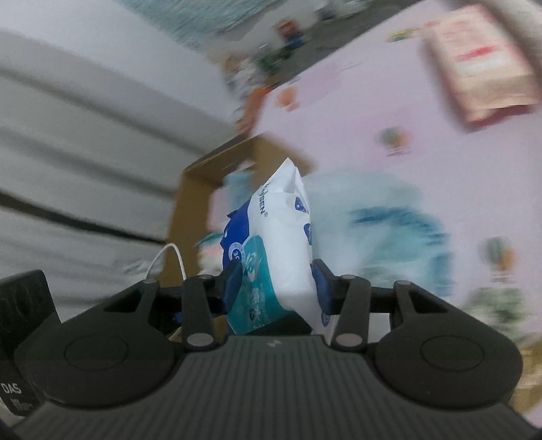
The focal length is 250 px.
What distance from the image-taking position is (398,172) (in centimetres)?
32.0

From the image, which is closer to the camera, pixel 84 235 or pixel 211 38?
pixel 84 235

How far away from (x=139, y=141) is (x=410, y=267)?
1.88 m

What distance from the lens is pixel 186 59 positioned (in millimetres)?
1688

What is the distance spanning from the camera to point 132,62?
1.32 meters

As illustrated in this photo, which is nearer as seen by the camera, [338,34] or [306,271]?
[306,271]

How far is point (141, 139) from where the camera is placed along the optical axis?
5.300ft

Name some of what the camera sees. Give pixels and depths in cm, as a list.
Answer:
- box (190,217): 58.1 cm
- pack (281,244): 12.7 cm

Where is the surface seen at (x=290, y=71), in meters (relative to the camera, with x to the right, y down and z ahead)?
(0.091, -0.878, 1.356)

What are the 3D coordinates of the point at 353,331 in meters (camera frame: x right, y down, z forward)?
(0.021, 0.032, 0.062)

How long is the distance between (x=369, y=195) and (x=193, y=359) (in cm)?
24.8

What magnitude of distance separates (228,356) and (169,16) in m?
2.25

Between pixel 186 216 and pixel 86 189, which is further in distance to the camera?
pixel 86 189

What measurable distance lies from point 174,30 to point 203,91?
2.108 ft

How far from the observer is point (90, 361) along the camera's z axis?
42 millimetres

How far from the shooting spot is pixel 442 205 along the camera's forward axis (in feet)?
0.87

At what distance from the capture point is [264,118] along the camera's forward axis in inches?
22.65

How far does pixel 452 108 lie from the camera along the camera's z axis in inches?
10.68
